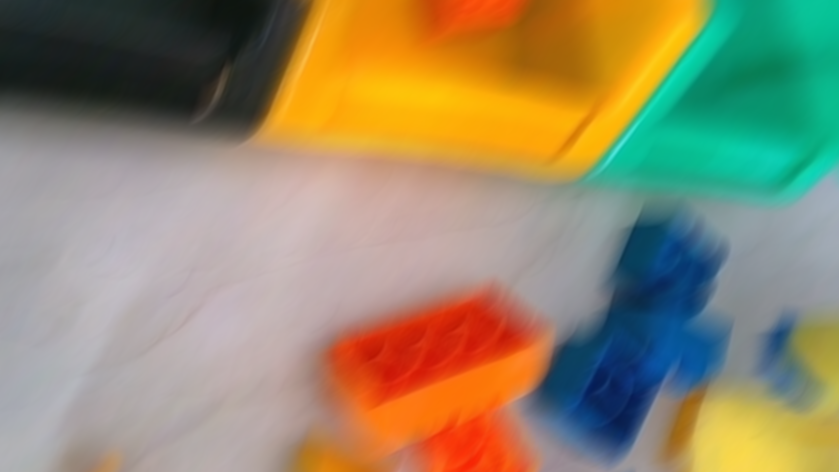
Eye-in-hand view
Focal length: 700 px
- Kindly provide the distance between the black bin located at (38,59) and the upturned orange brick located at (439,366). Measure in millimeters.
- About 144 millimetres
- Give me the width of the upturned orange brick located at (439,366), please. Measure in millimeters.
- About 37 millimetres
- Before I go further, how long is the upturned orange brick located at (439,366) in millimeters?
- About 68 millimetres
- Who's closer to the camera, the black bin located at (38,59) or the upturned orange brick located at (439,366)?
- The black bin
